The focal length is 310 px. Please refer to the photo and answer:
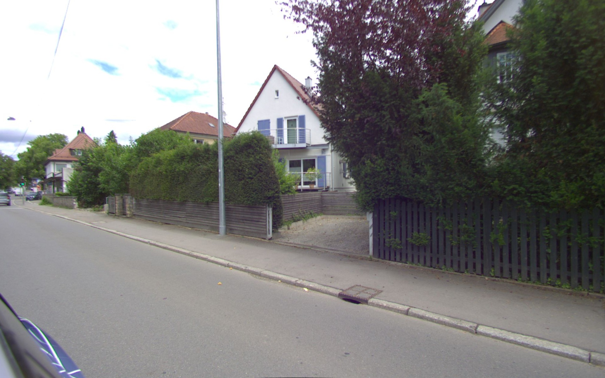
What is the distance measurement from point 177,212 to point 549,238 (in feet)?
39.0

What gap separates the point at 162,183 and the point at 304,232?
6969 millimetres

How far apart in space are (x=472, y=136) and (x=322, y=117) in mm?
3121

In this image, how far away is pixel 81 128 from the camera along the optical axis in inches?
2285

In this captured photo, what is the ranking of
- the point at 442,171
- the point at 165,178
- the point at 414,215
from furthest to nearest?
the point at 165,178 → the point at 414,215 → the point at 442,171

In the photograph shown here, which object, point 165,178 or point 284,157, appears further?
point 165,178

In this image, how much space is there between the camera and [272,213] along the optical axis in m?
9.03

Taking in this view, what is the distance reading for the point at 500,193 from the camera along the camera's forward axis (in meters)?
5.38

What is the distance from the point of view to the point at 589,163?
416 cm

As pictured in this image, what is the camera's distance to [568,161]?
13.9 ft

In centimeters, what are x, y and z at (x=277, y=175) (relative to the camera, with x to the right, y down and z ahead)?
(-60, -37, 927)

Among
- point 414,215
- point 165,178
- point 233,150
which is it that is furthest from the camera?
point 165,178

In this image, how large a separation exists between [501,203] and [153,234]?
33.0ft

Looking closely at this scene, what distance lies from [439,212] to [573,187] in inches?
76.1

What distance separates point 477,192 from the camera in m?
5.19

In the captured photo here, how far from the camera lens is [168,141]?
52.9 feet

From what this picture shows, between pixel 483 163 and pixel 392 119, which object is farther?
pixel 392 119

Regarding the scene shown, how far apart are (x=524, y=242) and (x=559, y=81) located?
7.87ft

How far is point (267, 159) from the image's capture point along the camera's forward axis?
9074 millimetres

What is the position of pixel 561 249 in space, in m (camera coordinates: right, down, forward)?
(3.85, 0.86, 4.59)

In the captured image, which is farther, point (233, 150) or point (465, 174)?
point (233, 150)

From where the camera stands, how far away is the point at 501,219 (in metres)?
5.08

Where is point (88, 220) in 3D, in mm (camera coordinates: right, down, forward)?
(-10632, 1606, 15946)
